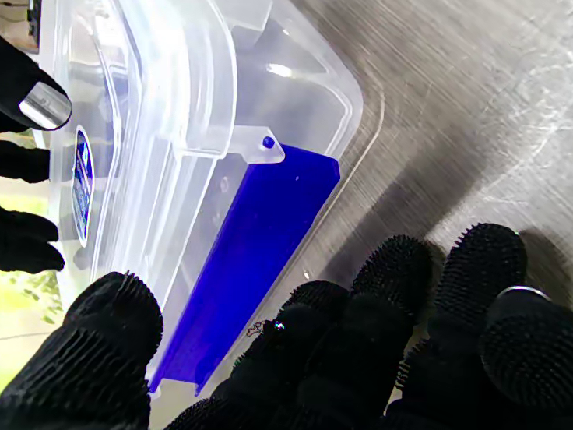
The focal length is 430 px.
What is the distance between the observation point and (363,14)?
0.139m

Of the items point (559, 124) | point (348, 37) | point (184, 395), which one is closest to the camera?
point (559, 124)

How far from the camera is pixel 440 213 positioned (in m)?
0.122

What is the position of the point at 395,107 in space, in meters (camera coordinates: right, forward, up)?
(0.033, 0.132, 0.032)

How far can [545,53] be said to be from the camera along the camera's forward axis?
0.325ft

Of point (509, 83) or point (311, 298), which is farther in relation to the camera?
point (311, 298)

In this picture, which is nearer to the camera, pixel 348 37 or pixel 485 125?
pixel 485 125

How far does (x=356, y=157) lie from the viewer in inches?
5.70

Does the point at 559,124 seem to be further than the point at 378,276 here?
No

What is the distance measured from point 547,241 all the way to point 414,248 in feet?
0.108

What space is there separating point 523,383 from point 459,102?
0.071 metres

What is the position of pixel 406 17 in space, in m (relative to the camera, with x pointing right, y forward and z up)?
(0.034, 0.127, 0.057)

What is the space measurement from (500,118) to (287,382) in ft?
0.277

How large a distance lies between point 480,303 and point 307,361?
0.148ft

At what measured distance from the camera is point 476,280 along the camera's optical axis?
104 millimetres

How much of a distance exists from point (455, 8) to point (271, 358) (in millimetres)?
104

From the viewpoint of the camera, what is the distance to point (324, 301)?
129 millimetres

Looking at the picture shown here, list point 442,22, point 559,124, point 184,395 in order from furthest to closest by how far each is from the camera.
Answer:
point 184,395, point 442,22, point 559,124

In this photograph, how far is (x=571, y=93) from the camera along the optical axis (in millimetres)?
95

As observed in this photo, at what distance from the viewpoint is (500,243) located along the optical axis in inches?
4.06

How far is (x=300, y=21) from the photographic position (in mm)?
154

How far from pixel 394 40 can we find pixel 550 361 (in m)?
0.095

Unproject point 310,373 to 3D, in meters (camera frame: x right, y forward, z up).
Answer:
(0.006, 0.107, -0.040)
